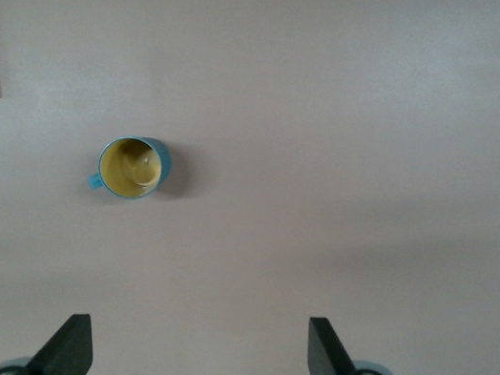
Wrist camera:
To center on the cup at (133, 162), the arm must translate left.
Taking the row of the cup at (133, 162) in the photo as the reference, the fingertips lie below it.
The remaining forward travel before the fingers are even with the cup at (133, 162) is 41.2 centimetres.
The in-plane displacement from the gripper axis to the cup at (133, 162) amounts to 13.0 centimetres to the left and 5.5 centimetres up.
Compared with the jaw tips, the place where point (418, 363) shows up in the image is lower.
